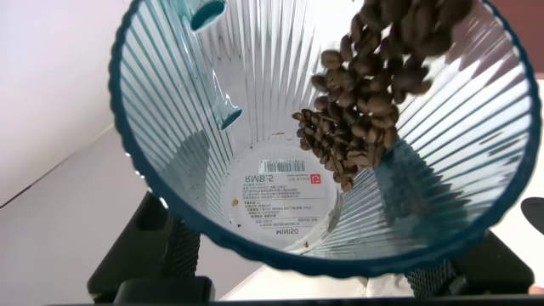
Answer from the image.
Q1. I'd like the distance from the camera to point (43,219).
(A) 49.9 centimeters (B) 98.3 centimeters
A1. A

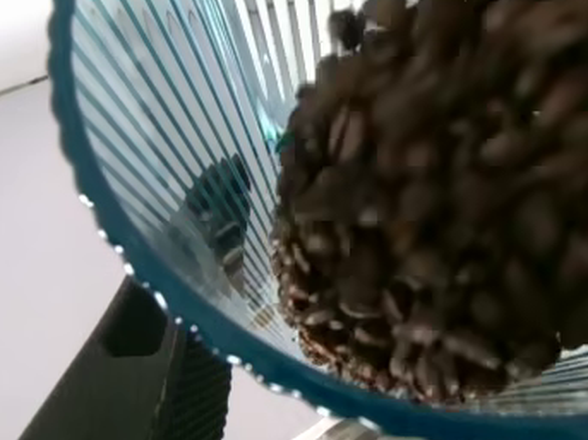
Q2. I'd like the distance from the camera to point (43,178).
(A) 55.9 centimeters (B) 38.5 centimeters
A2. A

